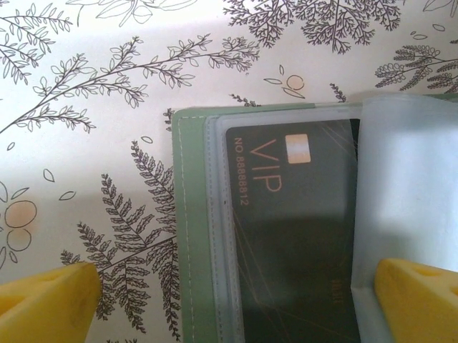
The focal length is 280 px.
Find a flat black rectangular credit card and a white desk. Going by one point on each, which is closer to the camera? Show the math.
Flat black rectangular credit card: pixel (301, 236), depth ≈ 9.7 cm
White desk: pixel (108, 71), depth ≈ 12.4 cm
Depths: 9.7 < 12.4
Closer: flat black rectangular credit card
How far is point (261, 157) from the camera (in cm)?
10.3
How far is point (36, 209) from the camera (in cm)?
11.1
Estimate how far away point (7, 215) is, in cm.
11.1
